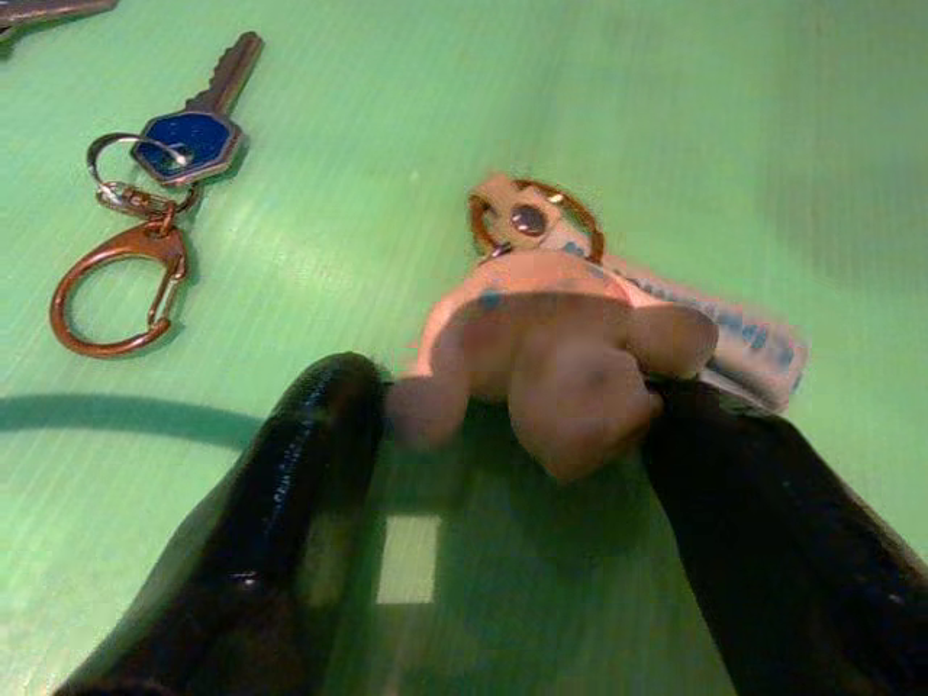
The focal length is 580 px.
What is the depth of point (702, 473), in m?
0.080
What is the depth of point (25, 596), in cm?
8.4
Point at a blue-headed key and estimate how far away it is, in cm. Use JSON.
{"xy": [197, 131], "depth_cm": 12.2}
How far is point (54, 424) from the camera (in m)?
0.095
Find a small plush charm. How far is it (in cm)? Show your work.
Location: (543, 334)
Edges: (426, 320), (648, 421)
Apparent size = sqrt((648 - 426)^2 + (421 - 320)^2) = 244 px
Real size: about 4.0 cm
Distance = focal length * real size / apparent size = 580 * 4.0 / 244 = 9.5 cm
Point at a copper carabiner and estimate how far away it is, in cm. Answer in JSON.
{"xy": [155, 239], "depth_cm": 10.9}
